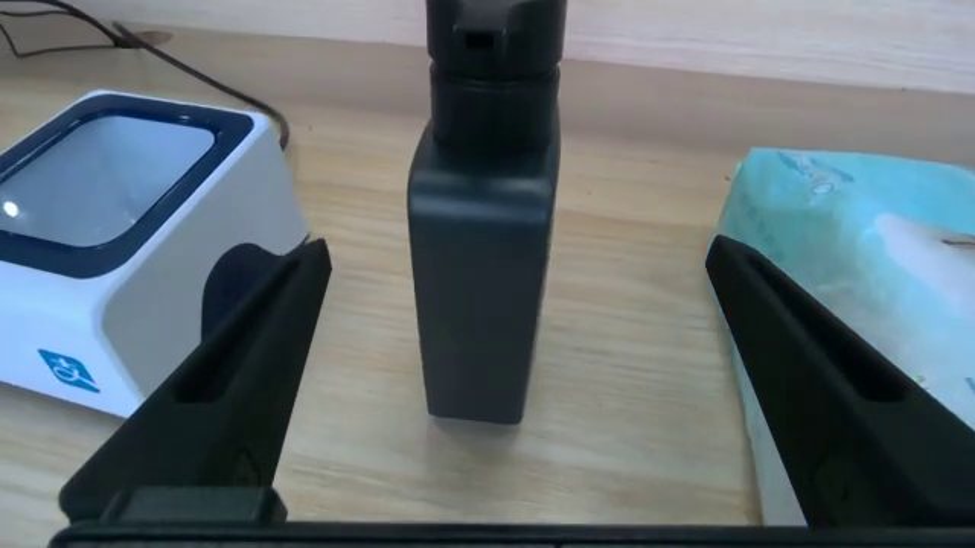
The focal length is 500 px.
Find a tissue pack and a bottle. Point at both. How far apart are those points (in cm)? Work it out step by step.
Tissue pack: at (853, 289), depth ≈ 13.6 cm
Bottle: at (486, 261), depth ≈ 11.3 cm
Offset across the image ≈ 10.3 cm
Depth offset = 13.6 − 11.3 = 2.3 cm
Total distance = √(offset across the image² + depth offset²) = √(10.3² + 2.3²) = 10.6 cm
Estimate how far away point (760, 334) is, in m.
0.099
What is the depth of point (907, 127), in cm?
35.0
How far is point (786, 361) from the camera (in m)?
0.090
